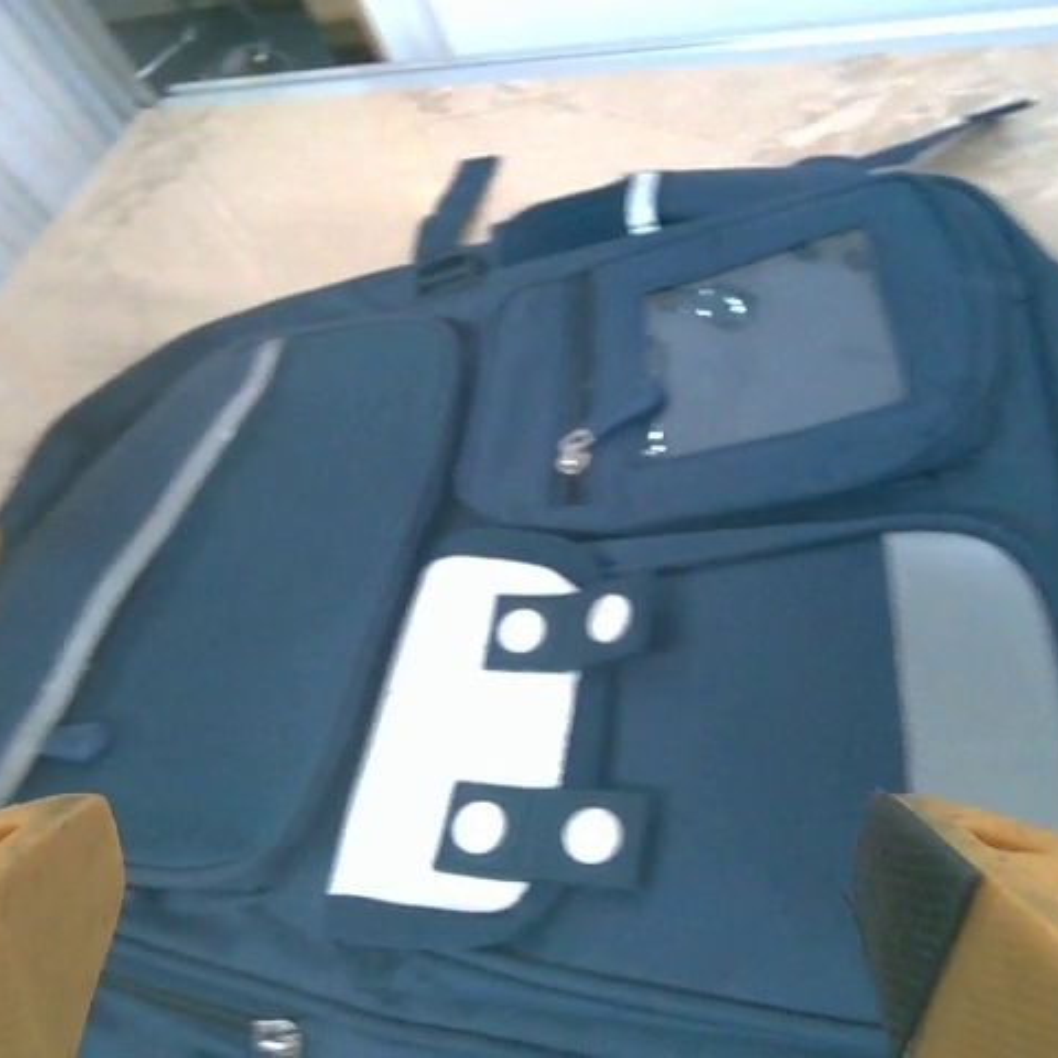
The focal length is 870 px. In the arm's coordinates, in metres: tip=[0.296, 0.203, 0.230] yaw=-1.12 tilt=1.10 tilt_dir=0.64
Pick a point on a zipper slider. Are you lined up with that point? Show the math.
Zipper slider: pixel (571, 450)
Where the gripper would land if it went straight down: (697, 985)
Gap right in the image ≈ -0.020 m
Gap up in the image ≈ 0.164 m
Image right, in the arm's axes = (cos(yaw), sin(yaw)) = (cos(-1.12), sin(-1.12)) = (0.436, -0.900)
Image up, in the arm's axes = (-sin(yaw), cos(yaw)) = (0.900, 0.436)
Move = gap right · image right + gap up · image up = -0.020 · (0.436, -0.900) + 0.164 · (0.900, 0.436) = (0.139, 0.090) m
Target = tip + move = (0.296, 0.203) + (0.139, 0.090) = (0.435, 0.293) m
Length of the move = √(0.139² + 0.090²) = 0.166 m
Lined up (within 0.02 m)? 0.166 ≥ 0.02, so no
